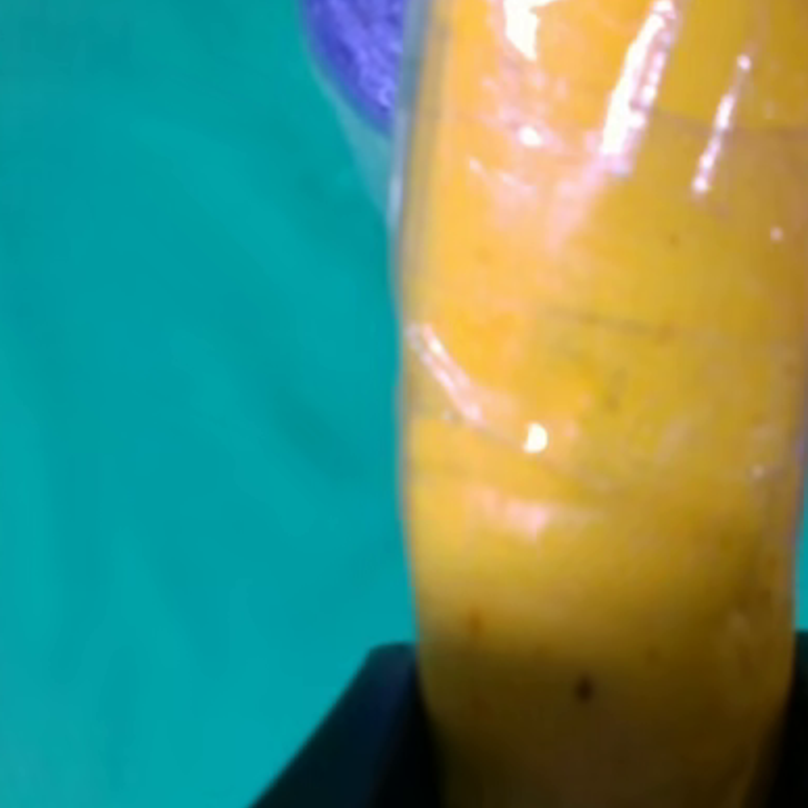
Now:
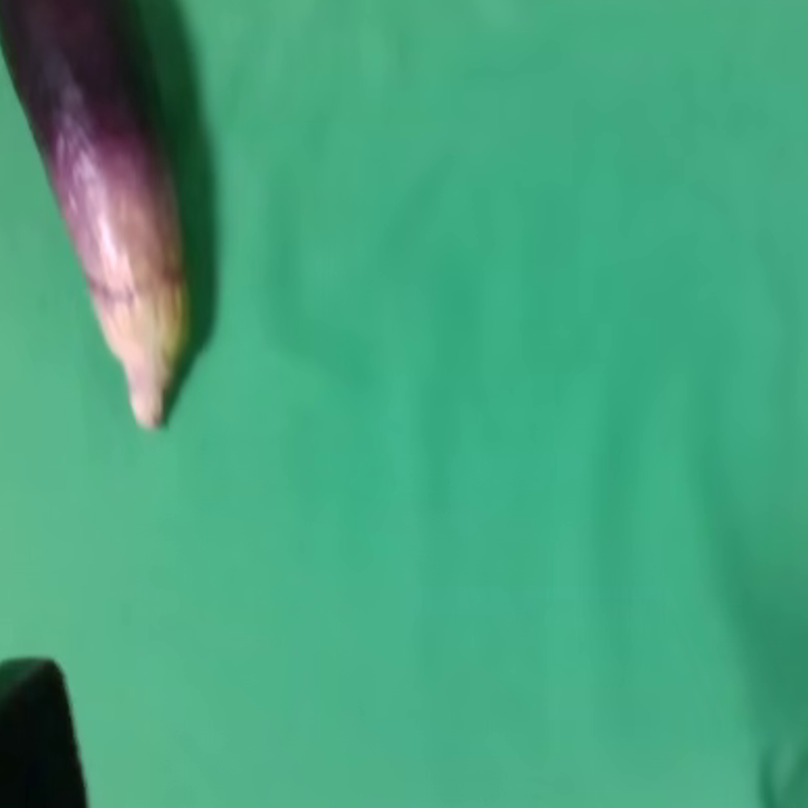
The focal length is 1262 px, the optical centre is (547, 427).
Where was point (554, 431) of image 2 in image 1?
out of view
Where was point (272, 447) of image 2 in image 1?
out of view
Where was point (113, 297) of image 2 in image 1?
out of view
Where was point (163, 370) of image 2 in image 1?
out of view
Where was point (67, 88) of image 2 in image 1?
out of view
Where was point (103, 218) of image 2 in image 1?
out of view
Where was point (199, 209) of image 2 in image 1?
out of view
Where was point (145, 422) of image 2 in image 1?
out of view
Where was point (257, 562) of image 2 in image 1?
out of view
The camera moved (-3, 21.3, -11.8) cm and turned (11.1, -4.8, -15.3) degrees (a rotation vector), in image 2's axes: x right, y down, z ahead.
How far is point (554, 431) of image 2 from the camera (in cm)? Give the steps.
Same point in image 1: out of view, so can't triangulate
Estimated depth ≈ 39.8 cm
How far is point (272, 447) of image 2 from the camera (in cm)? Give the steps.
Same point in image 1: out of view, so can't triangulate
Estimated depth ≈ 39.5 cm
